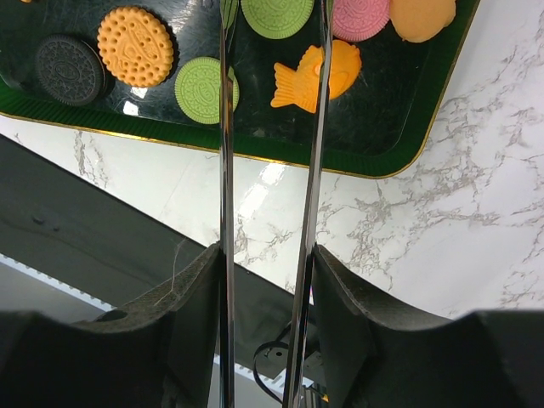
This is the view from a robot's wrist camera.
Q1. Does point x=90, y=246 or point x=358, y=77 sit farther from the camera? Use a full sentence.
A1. Of point x=90, y=246 and point x=358, y=77, the more remote from the camera is point x=90, y=246.

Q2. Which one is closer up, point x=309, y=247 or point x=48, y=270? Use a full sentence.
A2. Of point x=48, y=270 and point x=309, y=247, the one nearer the lens is point x=309, y=247.

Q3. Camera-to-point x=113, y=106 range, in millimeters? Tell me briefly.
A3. In camera coordinates, point x=113, y=106 has a depth of 242 mm.

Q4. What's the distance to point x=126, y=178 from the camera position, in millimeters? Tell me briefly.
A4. The camera's distance to point x=126, y=178 comes out to 273 mm.

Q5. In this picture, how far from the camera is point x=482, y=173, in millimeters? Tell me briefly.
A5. The distance between the lens and point x=482, y=173 is 256 mm.

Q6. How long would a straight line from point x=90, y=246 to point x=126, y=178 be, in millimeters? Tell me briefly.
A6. The Euclidean distance from point x=90, y=246 to point x=126, y=178 measures 80 mm.

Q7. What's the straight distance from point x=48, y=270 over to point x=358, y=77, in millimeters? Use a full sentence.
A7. The direct distance between point x=48, y=270 and point x=358, y=77 works out to 325 mm.

